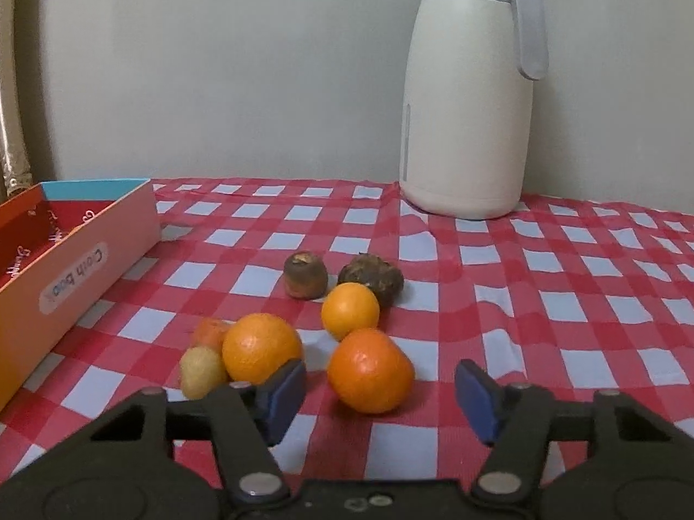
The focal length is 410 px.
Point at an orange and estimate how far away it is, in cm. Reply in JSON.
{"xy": [371, 374], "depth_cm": 16.6}
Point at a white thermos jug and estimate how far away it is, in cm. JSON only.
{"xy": [478, 47], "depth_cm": 29.9}
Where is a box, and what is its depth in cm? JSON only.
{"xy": [65, 224], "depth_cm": 32.8}
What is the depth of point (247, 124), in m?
0.493
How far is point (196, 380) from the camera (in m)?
0.167
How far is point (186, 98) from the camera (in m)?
0.480
